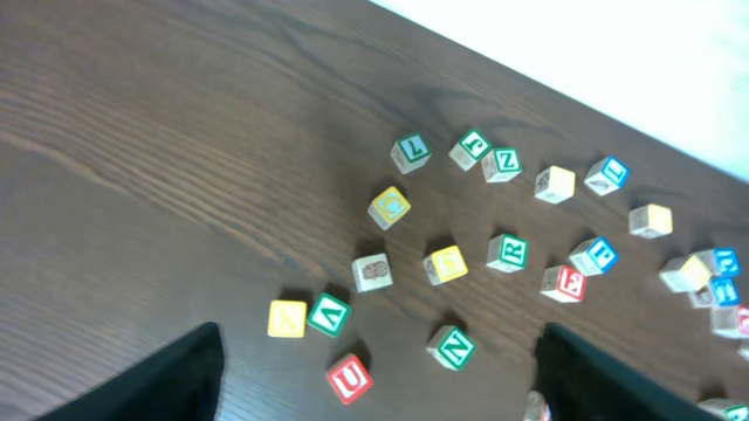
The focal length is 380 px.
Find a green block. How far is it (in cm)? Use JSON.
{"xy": [331, 310], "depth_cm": 34.2}
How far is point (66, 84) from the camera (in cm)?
38.9
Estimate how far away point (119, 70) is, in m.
0.41
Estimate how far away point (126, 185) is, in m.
0.37
